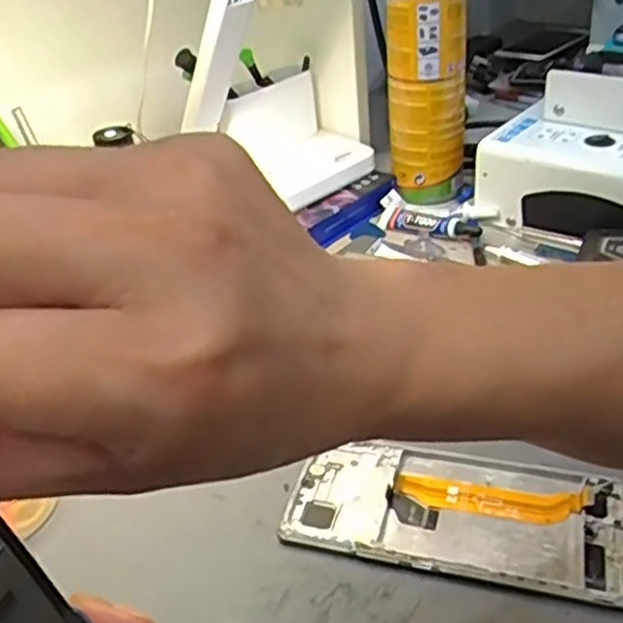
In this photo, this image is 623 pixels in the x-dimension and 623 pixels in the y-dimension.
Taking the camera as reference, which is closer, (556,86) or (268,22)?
(556,86)

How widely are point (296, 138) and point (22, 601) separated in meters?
0.566

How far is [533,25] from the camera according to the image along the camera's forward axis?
4.191ft

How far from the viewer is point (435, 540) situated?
0.349 m

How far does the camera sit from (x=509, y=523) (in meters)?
0.347

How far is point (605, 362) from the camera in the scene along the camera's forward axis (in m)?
0.212

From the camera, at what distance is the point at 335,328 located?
0.171 m

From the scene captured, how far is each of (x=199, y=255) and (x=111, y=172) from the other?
0.027 metres

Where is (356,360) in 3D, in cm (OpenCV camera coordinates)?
(1.1, 1.2, 17.4)

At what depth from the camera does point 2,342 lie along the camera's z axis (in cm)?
12.4

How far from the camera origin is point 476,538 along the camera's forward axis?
1.134 ft

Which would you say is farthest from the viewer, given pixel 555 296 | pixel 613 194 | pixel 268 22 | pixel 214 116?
pixel 268 22

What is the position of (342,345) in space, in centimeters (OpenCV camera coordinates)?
(0.7, 0.8, 17.2)

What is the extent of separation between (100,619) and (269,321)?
10.2 centimetres

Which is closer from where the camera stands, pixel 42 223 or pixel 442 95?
pixel 42 223

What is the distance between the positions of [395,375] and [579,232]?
0.417 meters

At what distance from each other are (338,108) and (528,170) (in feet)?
0.693

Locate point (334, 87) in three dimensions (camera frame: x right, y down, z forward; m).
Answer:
(0.022, -0.212, 0.683)

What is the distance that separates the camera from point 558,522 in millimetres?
352

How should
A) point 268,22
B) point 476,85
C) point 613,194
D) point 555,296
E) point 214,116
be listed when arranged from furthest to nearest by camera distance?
point 476,85 > point 268,22 > point 214,116 > point 613,194 > point 555,296

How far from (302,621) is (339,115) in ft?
1.609

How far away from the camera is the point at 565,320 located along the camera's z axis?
0.210 m

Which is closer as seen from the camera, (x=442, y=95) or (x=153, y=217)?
(x=153, y=217)
